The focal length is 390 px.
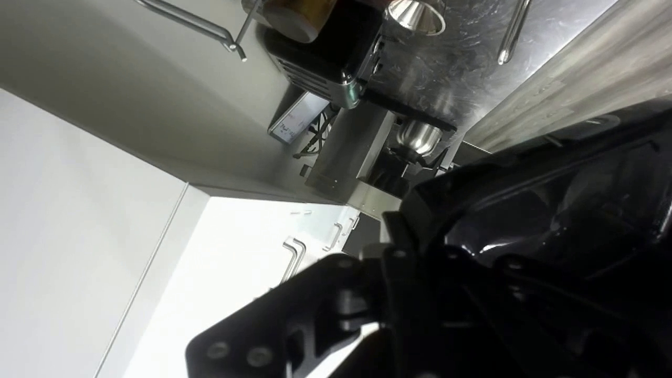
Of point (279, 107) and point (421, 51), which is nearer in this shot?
point (421, 51)

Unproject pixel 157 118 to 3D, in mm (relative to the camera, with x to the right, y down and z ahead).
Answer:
(-343, -141, 745)

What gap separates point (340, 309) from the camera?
4.83 inches

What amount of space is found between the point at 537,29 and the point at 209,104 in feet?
2.265

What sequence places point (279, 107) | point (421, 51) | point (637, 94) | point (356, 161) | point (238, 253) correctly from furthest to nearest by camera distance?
point (637, 94)
point (356, 161)
point (279, 107)
point (421, 51)
point (238, 253)

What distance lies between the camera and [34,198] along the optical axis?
0.993 feet

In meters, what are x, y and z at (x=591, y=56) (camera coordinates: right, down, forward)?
(1.464, -0.768, 2.207)

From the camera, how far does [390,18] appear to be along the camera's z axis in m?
0.726

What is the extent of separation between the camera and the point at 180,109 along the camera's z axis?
0.801 metres

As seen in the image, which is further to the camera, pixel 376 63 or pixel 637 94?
pixel 637 94

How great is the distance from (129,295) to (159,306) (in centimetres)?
2.3

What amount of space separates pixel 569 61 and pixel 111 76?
2.578 meters

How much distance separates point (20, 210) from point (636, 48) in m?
2.533

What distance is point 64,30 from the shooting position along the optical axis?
497 millimetres

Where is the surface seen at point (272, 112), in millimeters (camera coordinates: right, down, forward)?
(-211, -261, 1279)

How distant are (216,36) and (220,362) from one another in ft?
0.995

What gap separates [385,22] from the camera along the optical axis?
93.5 centimetres

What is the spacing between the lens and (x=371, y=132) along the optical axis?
163.8 cm

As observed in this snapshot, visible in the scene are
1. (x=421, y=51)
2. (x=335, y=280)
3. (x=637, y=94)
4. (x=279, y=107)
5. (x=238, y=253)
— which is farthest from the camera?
(x=637, y=94)

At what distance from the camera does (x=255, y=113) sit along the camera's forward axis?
3.804ft

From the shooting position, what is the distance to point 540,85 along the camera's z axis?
283.4 cm

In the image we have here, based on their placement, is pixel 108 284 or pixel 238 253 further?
pixel 238 253

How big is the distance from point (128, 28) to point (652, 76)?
256.4cm
